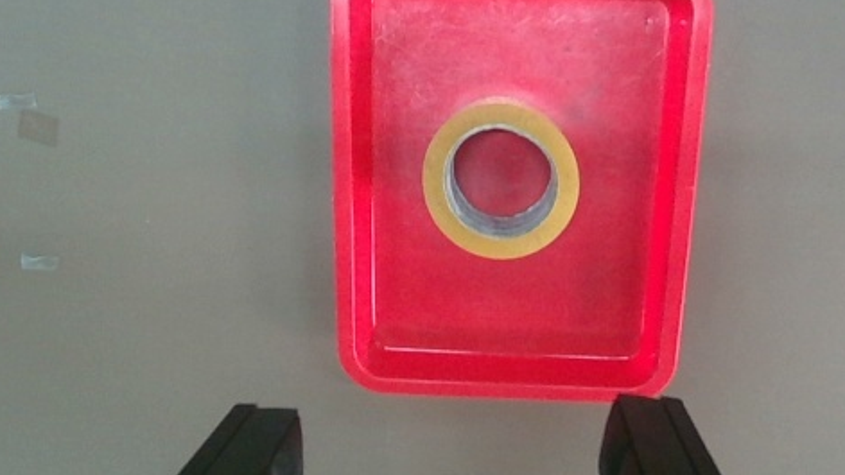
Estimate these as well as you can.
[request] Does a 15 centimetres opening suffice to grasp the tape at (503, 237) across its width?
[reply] Yes.
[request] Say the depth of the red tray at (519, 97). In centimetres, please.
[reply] 52.1 centimetres.
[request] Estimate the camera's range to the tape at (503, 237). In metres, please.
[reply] 0.498 metres.
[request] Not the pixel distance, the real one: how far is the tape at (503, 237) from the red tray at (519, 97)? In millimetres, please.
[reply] 107 millimetres.
